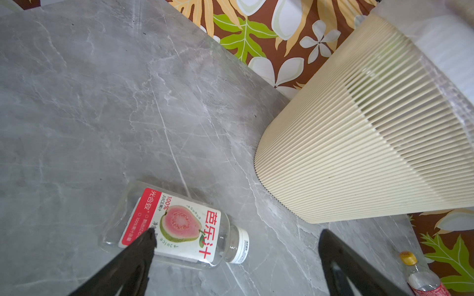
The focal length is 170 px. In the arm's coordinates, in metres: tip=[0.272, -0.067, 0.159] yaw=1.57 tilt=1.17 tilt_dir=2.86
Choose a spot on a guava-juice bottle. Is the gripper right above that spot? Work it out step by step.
Guava-juice bottle: at (198, 238)
Spot straight below the gripper: (181, 253)
Error right in the picture ≈ 0.015 m
Error up in the picture ≈ 0.014 m
Picture right, in the arm's axes = (cos(yaw), sin(yaw)) = (cos(1.57), sin(1.57)) = (0.001, 1.000)
Picture up, in the arm's axes = (-sin(yaw), cos(yaw)) = (-1.000, 0.001)
Move = error right × picture right + error up × picture up = 0.015 × (0.001, 1.000) + 0.014 × (-1.000, 0.001) = (-0.014, 0.015) m
New position = tip + move = (0.272, -0.067) + (-0.014, 0.015) = (0.258, -0.052) m
Distance to move = √((-0.014)² + 0.015²) = 0.021 m
Lined up (within 0.02 m)? 0.021 ≥ 0.02, so no
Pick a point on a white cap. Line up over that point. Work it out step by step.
White cap: at (242, 248)
Spot straight below the gripper: (181, 253)
Error right in the picture ≈ 0.075 m
Error up in the picture ≈ 0.008 m
Picture right, in the arm's axes = (cos(yaw), sin(yaw)) = (cos(1.57), sin(1.57)) = (0.001, 1.000)
Picture up, in the arm's axes = (-sin(yaw), cos(yaw)) = (-1.000, 0.001)
Move = error right × picture right + error up × picture up = 0.075 × (0.001, 1.000) + 0.008 × (-1.000, 0.001) = (-0.008, 0.075) m
New position = tip + move = (0.272, -0.067) + (-0.008, 0.075) = (0.264, 0.008) m
Distance to move = √((-0.008)² + 0.075²) = 0.075 m
Lined up before moving (within 0.02 m)? 0.075 ≥ 0.02, so no
